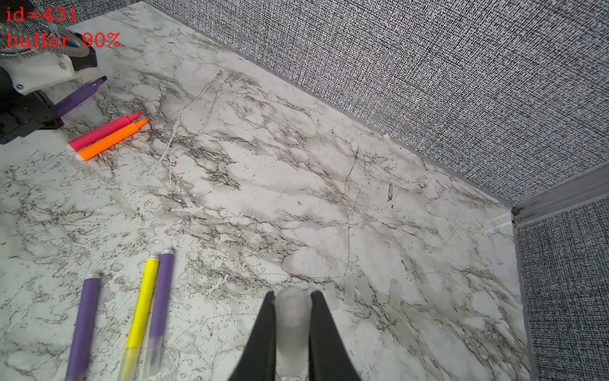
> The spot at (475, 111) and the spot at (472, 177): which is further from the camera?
the spot at (472, 177)
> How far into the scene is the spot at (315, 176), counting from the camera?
438 mm
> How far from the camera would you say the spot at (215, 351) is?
271 mm
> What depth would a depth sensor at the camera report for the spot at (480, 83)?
426 mm
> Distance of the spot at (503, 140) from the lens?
471 mm
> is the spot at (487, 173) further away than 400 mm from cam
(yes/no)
yes
